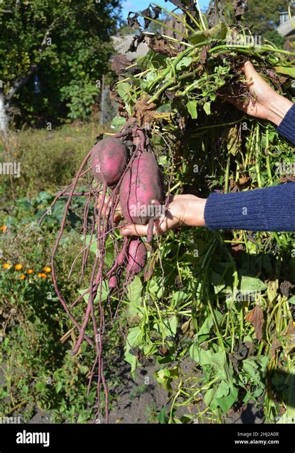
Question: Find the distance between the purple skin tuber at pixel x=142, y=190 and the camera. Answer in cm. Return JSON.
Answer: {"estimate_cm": 141.2}

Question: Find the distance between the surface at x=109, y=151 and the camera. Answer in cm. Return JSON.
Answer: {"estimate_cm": 141.3}

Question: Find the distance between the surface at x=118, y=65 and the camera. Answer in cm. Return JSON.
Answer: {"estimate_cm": 166.8}

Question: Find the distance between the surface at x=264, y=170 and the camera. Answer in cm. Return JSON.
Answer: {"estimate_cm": 167.4}

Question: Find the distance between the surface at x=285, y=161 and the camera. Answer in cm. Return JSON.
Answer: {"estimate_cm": 165.4}

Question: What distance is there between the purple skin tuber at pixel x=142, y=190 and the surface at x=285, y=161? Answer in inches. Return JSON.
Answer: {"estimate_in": 16.4}

